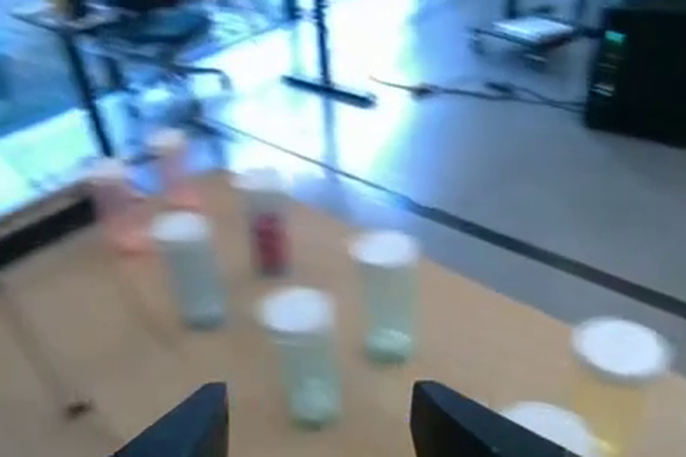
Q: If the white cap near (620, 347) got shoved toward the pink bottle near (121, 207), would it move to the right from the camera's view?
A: no
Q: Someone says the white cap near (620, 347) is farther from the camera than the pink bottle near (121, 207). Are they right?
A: no
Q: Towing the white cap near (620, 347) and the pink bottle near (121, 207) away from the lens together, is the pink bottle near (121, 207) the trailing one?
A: no
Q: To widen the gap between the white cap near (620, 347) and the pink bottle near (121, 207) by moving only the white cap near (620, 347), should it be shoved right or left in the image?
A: right
